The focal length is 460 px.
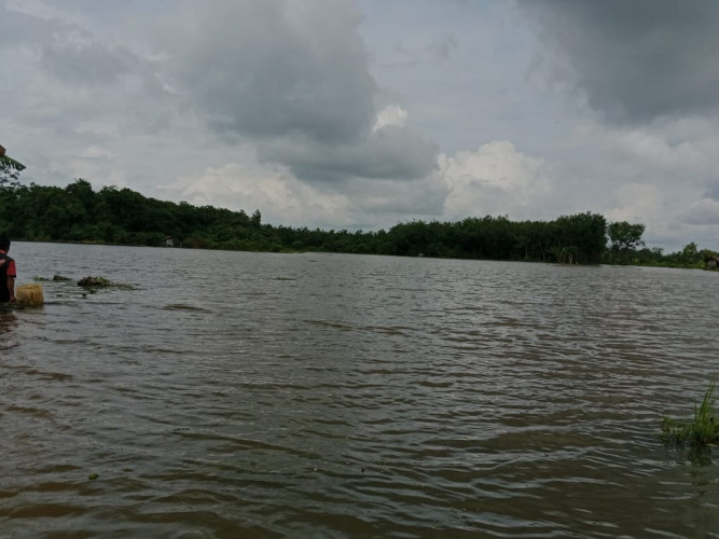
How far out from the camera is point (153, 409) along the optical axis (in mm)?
8204

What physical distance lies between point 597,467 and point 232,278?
3654 centimetres

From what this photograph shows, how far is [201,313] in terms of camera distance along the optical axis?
20.1 metres

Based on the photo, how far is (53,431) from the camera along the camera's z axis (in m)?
7.06

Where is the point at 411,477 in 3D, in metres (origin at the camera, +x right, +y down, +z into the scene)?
(0.68, 2.74, 6.10)

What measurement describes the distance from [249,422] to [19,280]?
28653 millimetres

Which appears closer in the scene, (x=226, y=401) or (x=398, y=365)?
(x=226, y=401)

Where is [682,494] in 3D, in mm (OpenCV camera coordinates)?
(4166, 2898, 5907)

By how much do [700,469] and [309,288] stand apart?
28.6 metres

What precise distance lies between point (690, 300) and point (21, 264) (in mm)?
57654

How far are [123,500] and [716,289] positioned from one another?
62.8 meters

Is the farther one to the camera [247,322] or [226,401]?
[247,322]

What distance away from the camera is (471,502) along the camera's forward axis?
18.0 ft

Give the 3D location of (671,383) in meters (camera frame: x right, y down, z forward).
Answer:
(7.88, 2.88, 11.61)

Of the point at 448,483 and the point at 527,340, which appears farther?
the point at 527,340

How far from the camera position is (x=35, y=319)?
54.7ft

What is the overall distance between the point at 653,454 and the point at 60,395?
1034 cm

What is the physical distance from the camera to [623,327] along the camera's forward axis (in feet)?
69.6

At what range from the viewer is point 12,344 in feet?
41.7

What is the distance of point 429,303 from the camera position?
27.8 metres

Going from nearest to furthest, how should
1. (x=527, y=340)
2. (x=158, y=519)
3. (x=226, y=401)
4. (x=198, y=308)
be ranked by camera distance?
(x=158, y=519), (x=226, y=401), (x=527, y=340), (x=198, y=308)

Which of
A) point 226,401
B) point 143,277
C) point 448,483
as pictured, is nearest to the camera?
point 448,483

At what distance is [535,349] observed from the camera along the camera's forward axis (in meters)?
15.4
